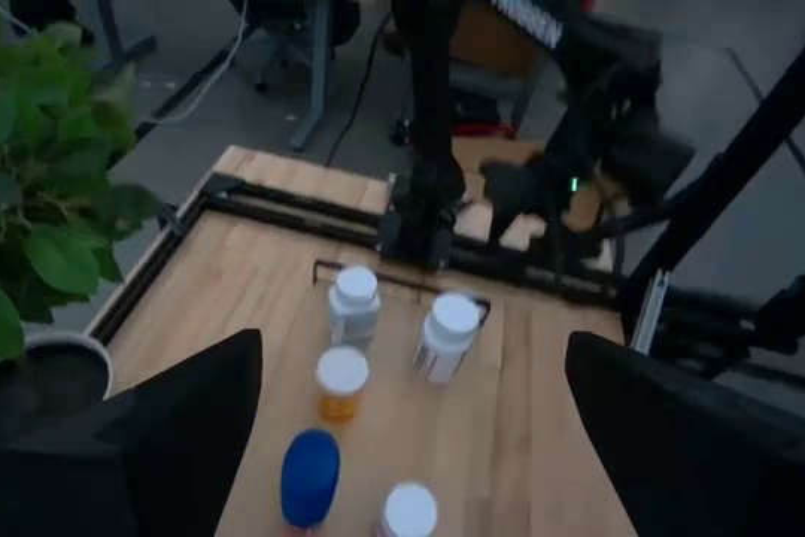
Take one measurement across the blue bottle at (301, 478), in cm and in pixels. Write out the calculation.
Real size ≈ 3.7 cm
Edges: (282, 476), (336, 482)
Apparent size = √((336 − 282)² + (482 − 476)²) = 54 px
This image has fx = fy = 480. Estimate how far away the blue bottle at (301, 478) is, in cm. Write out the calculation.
Depth = focal length × real size ÷ apparent size = 480 × 3.7 ÷ 54 = 32.9 cm
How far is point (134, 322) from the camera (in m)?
0.67
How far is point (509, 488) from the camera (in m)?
0.58
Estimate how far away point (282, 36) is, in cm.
299.1
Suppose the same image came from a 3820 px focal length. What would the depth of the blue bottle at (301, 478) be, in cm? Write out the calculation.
Depth = focal length × real size ÷ apparent size = 3820 × 3.7 ÷ 54 = 261.7 cm
